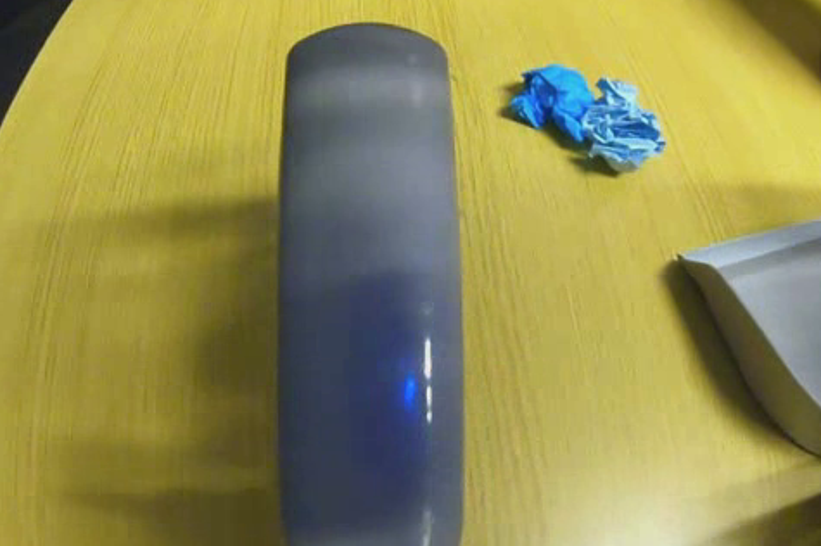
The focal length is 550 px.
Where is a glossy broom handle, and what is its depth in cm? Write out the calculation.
Pixel: (365, 173)
Edges: (279, 394), (460, 394)
Apparent size = 460 - 279 = 181 px
Physical size ~ 3.5 cm
Distance from the camera = focal length * physical size / apparent size = 550 * 3.5 / 181 = 10.6 cm
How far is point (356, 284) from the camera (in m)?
0.102
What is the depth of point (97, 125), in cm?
29.5
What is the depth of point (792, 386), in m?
0.185
